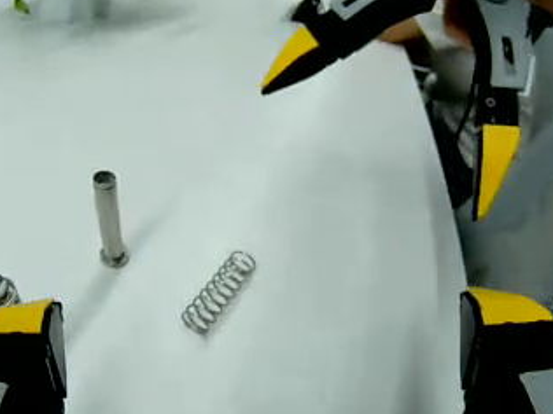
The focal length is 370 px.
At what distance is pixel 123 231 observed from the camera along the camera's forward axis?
0.215m

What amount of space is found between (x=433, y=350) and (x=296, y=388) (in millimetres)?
84

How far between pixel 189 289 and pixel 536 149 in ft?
0.899

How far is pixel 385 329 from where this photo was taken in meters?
0.201

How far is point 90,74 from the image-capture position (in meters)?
0.357

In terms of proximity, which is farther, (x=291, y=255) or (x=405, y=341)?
(x=291, y=255)

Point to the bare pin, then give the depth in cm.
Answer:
(105,217), 17.3 cm

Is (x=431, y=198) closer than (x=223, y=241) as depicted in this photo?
No

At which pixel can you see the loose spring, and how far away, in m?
(219, 292), 0.191 m

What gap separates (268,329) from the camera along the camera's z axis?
189mm

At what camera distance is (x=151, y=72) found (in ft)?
1.280

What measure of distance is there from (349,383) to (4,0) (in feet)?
2.893

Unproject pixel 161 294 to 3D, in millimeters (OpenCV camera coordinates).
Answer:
(-60, 49, 191)

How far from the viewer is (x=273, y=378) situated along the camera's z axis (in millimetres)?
168

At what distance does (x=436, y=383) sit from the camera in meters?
0.176

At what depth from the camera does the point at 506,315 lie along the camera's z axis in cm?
9.0

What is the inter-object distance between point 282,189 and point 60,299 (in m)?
0.174

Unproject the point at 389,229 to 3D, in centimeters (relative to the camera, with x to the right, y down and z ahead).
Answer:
(8.3, 1.9, 26.7)

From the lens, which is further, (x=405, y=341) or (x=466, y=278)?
(x=466, y=278)
